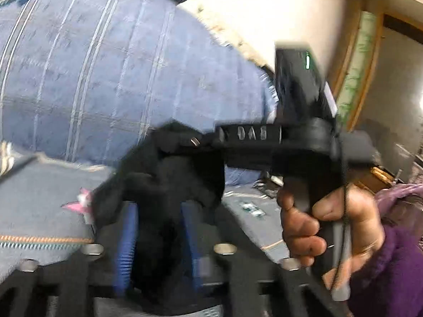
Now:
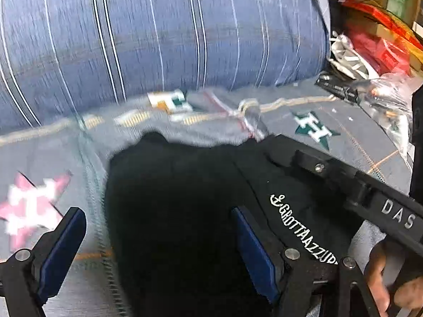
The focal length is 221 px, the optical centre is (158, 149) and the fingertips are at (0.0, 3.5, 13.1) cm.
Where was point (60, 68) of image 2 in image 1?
[112, 129]
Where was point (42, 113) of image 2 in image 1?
[80, 155]
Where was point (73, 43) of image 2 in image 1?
[126, 118]
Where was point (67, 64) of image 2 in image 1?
[117, 129]
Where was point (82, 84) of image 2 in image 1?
[118, 148]
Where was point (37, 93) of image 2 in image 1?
[89, 139]
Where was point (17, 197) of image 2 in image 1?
[87, 203]
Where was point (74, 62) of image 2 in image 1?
[122, 130]
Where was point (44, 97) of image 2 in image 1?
[91, 145]
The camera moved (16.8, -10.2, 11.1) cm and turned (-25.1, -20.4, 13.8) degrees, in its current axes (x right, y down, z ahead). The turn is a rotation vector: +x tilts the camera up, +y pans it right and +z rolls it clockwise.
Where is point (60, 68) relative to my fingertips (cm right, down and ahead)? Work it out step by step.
Same point in image 1: (112, 129)
Lens distortion: too large to triangulate
Depth by eye ≈ 28.3 cm
Right of the camera ≈ -14.3 cm
Down from the camera ≈ -11.8 cm
From the fingertips = (right, down, depth) - fingertips = (-14.3, -11.8, 28.3) - (0.0, 3.5, 13.1) = (-14.3, -15.3, 15.2) cm
Between the fingers? no
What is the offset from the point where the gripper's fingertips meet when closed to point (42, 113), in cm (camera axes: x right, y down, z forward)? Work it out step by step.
Same point in image 1: (80, 155)
Lens distortion: too large to triangulate
Depth by eye ≈ 30.9 cm
Right of the camera ≈ -18.1 cm
Down from the camera ≈ -5.7 cm
From the fingertips = (right, down, depth) - fingertips = (-18.1, -5.7, 30.9) - (0.0, 3.5, 13.1) = (-18.1, -9.2, 17.8) cm
Between the fingers? no
